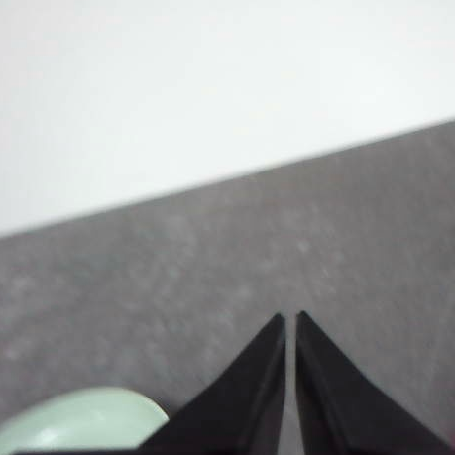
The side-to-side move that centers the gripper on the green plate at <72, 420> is 164 mm to the left.
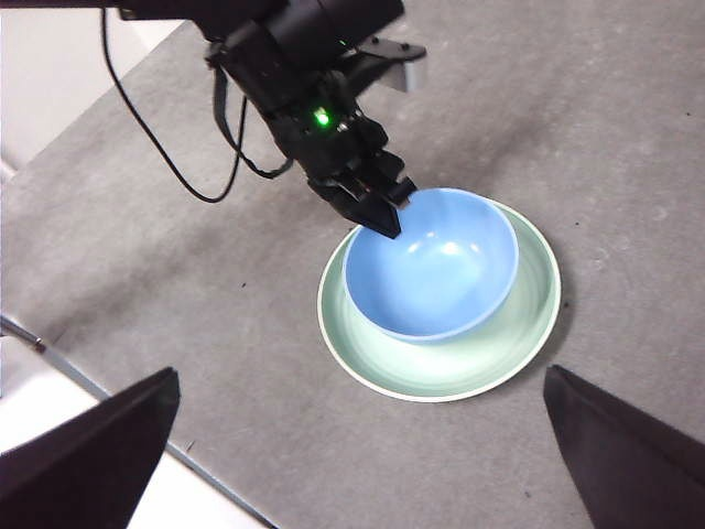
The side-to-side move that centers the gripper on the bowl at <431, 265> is 62 mm to the right.
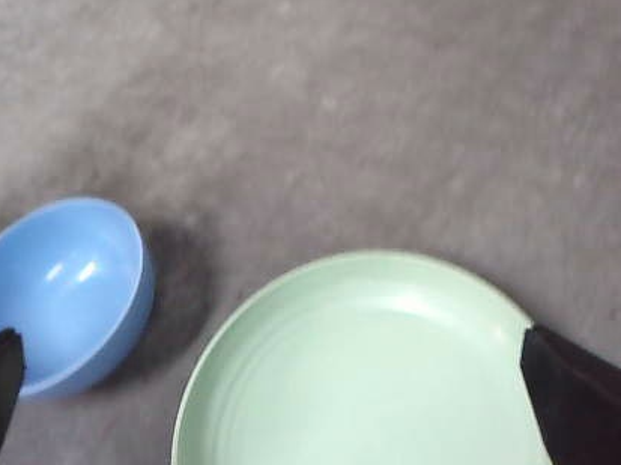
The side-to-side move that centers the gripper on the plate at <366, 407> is 49 mm to the right.
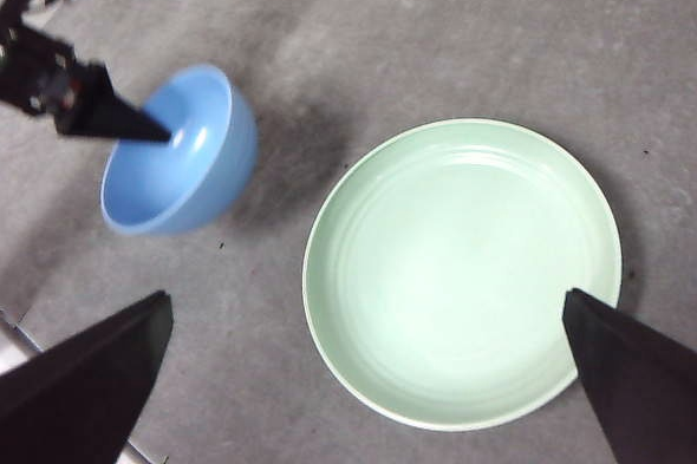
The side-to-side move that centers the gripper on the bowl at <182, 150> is 155 mm to the left.
